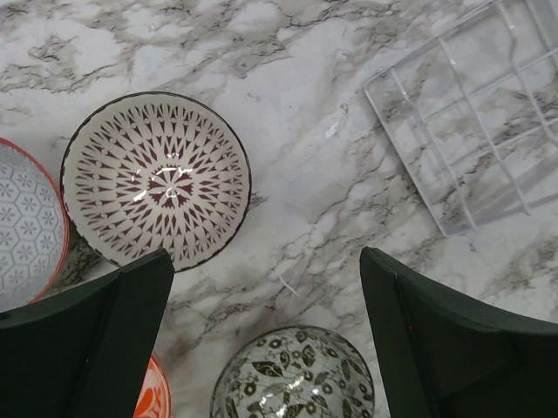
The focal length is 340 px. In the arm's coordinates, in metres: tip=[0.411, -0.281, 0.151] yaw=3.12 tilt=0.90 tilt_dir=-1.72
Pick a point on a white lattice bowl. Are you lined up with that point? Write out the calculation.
White lattice bowl: at (155, 173)
Spot straight below the gripper: (244, 238)
Gap right in the image ≈ -0.067 m
Gap up in the image ≈ 0.050 m
Image right, in the arm's axes = (cos(yaw), sin(yaw)) = (cos(3.12), sin(3.12)) = (-1.000, 0.022)
Image up, in the arm's axes = (-sin(yaw), cos(yaw)) = (-0.022, -1.000)
Move = gap right * image right + gap up * image up = -0.067 * (-1.000, 0.022) + 0.050 * (-0.022, -1.000) = (0.066, -0.051) m
New position = tip + move = (0.411, -0.281) + (0.066, -0.051) = (0.477, -0.332) m
Length of the move = sqrt(0.066^2 + (-0.051)^2) = 0.083 m
Lined up (within 0.02 m)? 0.083 >= 0.02, so no
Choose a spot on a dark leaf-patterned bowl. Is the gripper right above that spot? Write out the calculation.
Dark leaf-patterned bowl: at (301, 372)
Spot straight below the gripper: (244, 238)
Gap right in the image ≈ 0.048 m
Gap up in the image ≈ -0.115 m
Image right, in the arm's axes = (cos(yaw), sin(yaw)) = (cos(3.12), sin(3.12)) = (-1.000, 0.022)
Image up, in the arm's axes = (-sin(yaw), cos(yaw)) = (-0.022, -1.000)
Move = gap right * image right + gap up * image up = 0.048 * (-1.000, 0.022) + (-0.115) * (-0.022, -1.000) = (-0.045, 0.116) m
New position = tip + move = (0.411, -0.281) + (-0.045, 0.116) = (0.366, -0.165) m
Length of the move = sqrt((-0.045)^2 + 0.116^2) = 0.124 m
Lined up (within 0.02 m)? 0.124 >= 0.02, so no
